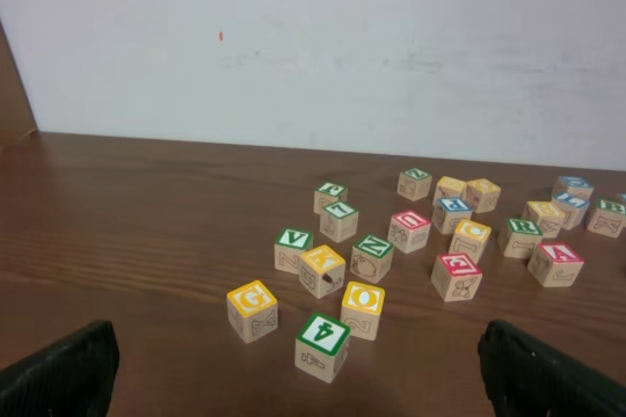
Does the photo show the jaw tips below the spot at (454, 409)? No.
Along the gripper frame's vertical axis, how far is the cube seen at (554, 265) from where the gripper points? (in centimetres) Move the gripper 12.2 centimetres down.
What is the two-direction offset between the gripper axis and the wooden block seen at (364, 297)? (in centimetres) Go 5.4 centimetres right and 11.9 centimetres down.
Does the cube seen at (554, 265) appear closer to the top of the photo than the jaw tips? Yes.
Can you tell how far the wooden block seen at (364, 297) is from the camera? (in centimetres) It's roughly 29.4 centimetres from the lens.
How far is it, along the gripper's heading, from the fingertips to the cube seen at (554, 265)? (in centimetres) Around 20.9 centimetres forward.
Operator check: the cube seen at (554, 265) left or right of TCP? Right, as far as I can tell.
